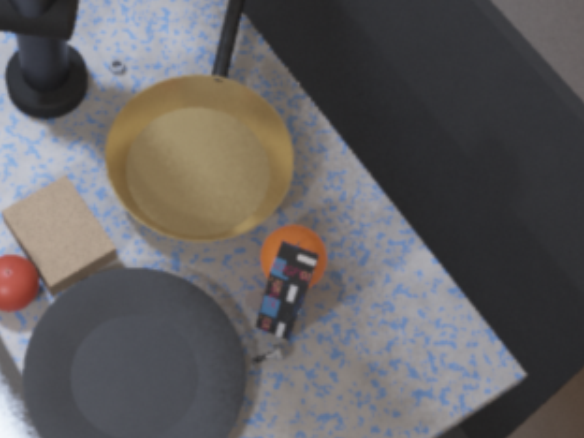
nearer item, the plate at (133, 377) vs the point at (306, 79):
The plate at (133, 377).
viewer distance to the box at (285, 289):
1.28 m.
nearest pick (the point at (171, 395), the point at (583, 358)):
The point at (171, 395).
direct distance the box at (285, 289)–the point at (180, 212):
0.24 m.
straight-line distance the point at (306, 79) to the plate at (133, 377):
0.81 m.
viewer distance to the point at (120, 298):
1.40 m.
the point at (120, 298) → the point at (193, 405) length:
0.16 m.
